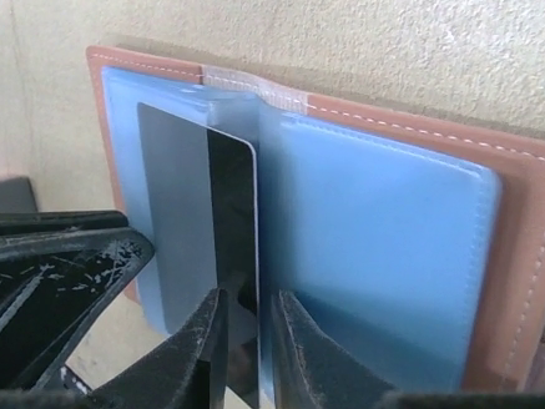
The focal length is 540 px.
Operator: Distance of the surface at (231,397) from camera < 11 cm?
Robot: No
Operator: Say the depth of the surface at (506,72). Use cm. Round it. Leave out the unit.
Robot: 10
Operator: how far away is the surface at (225,127) from the camera in this shot
Use cm. Round it. Leave out the unit.
Robot: 14
Operator: Could you estimate how far the surface at (540,139) is from the camera (cm)? Round it. Leave out the unit.
Robot: 10
Operator: Judging by depth only, is the surface at (371,80) nearer to the viewer than the surface at (109,23)?
Robot: Yes
Operator: What is the distance between the camera and the surface at (467,380) (cm)? Round it. Leave out the unit.
Robot: 12
Operator: How far from the surface at (231,397) is the surface at (109,23) (cm)? Round it. Leave out the unit.
Robot: 14
